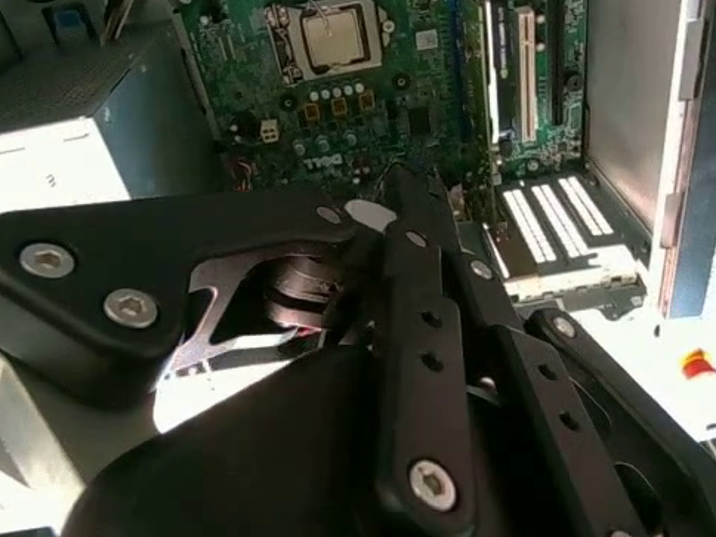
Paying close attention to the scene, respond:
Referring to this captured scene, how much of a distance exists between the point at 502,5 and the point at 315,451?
271 mm

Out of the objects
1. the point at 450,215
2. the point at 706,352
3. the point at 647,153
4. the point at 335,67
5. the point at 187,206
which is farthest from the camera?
the point at 706,352

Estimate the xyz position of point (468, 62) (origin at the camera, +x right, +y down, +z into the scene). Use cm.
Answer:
(6.2, -11.7, 32.4)

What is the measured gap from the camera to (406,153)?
0.406 meters

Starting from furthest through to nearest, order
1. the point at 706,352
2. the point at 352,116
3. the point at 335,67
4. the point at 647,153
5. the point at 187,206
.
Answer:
the point at 706,352 → the point at 352,116 → the point at 335,67 → the point at 647,153 → the point at 187,206

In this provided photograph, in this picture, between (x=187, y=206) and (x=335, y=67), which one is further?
(x=335, y=67)

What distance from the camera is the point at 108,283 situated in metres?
0.076

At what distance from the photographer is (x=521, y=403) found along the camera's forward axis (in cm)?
8.7

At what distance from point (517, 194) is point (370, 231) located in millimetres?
310

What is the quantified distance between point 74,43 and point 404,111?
0.212 meters

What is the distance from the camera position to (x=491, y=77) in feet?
0.992

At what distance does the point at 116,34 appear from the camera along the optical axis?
1.107 ft

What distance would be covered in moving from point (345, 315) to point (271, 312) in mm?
15

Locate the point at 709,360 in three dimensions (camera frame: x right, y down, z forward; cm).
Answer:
(31.1, 8.1, 51.5)

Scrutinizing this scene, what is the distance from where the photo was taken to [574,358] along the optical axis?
0.112 metres

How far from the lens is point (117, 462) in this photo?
0.204ft

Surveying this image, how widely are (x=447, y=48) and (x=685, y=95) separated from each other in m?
0.169

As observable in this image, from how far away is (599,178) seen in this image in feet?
1.295

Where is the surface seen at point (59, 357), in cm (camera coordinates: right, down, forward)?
(-3.5, 1.0, 7.0)

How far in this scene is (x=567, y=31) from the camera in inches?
14.07

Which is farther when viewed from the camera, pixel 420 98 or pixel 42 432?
pixel 420 98

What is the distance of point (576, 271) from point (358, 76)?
0.181 metres
